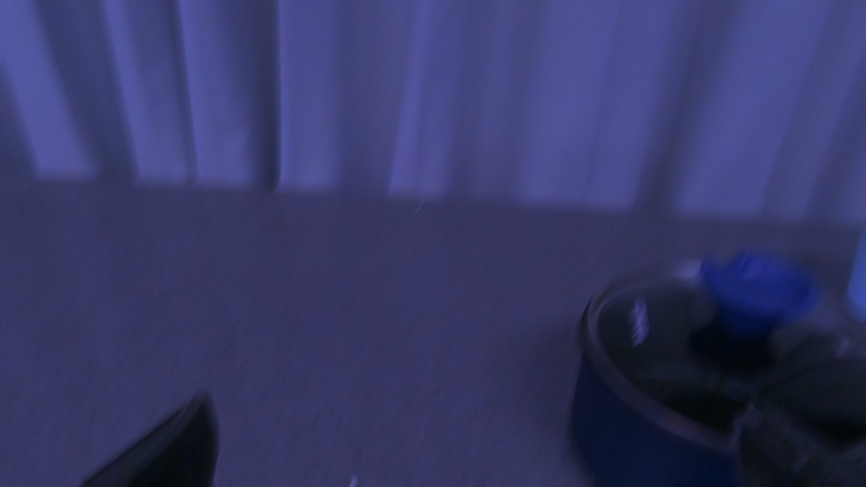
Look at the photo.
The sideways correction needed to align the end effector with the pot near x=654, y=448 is 11.9 cm right.
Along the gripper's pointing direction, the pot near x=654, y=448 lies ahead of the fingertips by 17.1 cm.
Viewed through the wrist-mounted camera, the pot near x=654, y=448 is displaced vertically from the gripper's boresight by 17.1 cm down.
